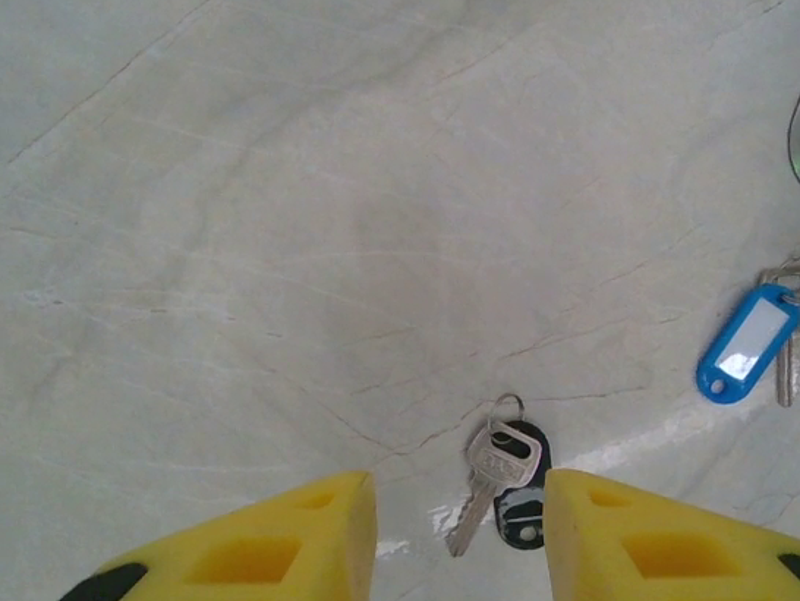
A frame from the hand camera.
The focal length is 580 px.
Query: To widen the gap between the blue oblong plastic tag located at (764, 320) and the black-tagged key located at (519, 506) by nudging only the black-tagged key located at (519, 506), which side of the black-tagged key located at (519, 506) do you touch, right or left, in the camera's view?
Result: right
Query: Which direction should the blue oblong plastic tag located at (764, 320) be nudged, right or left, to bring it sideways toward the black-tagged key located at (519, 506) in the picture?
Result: left
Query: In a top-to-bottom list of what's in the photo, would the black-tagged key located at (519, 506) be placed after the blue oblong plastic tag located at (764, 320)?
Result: yes
